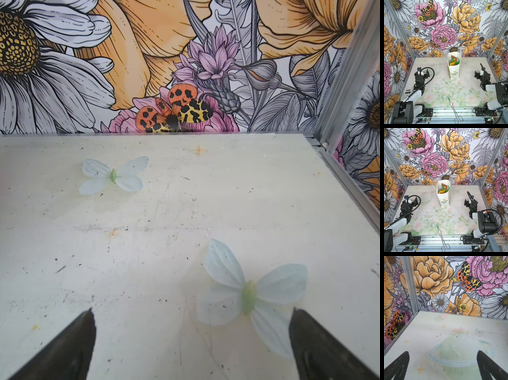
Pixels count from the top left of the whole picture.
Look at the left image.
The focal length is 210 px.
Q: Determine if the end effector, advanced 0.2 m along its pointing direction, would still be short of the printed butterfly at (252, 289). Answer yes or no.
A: No.
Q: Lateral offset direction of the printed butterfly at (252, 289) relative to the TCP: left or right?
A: Right.
